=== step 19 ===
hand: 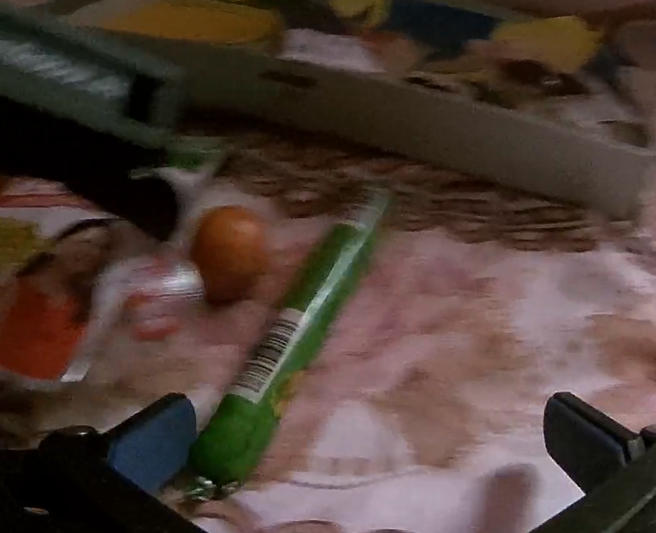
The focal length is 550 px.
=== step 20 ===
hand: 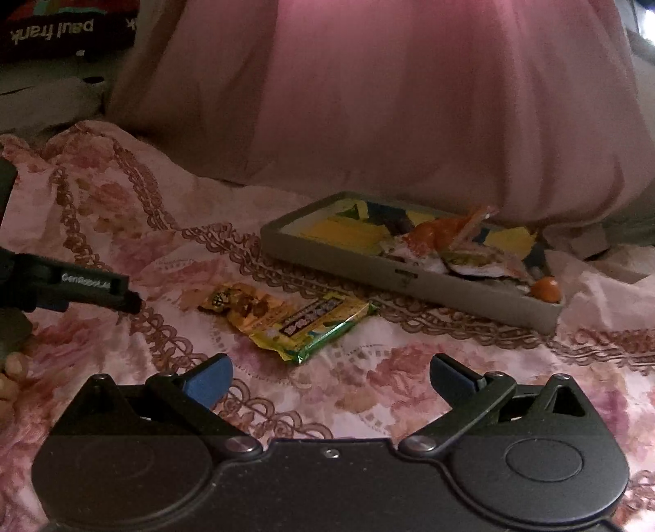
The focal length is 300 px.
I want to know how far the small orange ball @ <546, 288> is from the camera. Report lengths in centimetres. That's 24.4cm.
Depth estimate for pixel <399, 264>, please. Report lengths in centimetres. Depth: 29.2cm.
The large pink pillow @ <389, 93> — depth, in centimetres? It's roughly 54.9cm from the lens.
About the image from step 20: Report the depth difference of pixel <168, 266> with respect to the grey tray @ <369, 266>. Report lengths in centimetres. It's 5.9cm deeper.
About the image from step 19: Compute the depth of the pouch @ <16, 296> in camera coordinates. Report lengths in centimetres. Maybe 13.8cm.
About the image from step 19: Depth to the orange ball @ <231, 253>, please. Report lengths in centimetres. 18.1cm or so.
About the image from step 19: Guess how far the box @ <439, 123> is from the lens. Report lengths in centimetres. Estimated at 22.5cm.
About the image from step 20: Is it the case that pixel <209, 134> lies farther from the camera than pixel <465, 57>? yes
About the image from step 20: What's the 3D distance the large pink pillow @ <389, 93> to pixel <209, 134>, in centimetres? I get 51.2cm.
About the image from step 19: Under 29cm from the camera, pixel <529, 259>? yes
